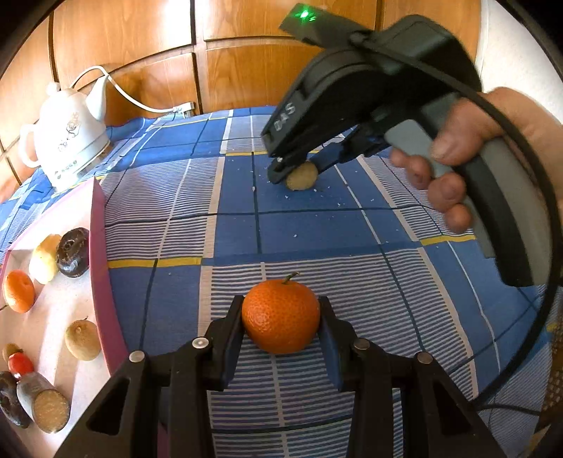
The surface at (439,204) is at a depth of 83 millimeters.
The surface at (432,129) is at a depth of 72 millimeters.
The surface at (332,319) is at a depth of 92 millimeters.
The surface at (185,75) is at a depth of 313 millimeters.
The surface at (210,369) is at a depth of 65 millimeters.
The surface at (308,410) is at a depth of 87 millimeters.
